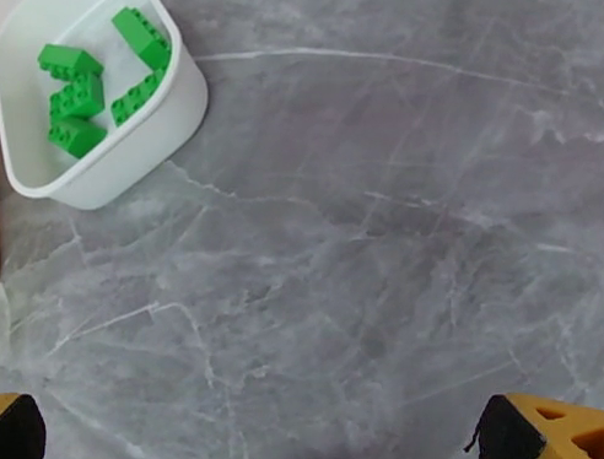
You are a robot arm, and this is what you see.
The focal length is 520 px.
Of the point at (101,308) and the point at (260,395), which sits deeper in the scene? the point at (101,308)
Estimate the camera's range to the point at (192,19). 401 mm
Report the point-to-point distance between the point at (352,239) and the point at (192,19). 240 mm
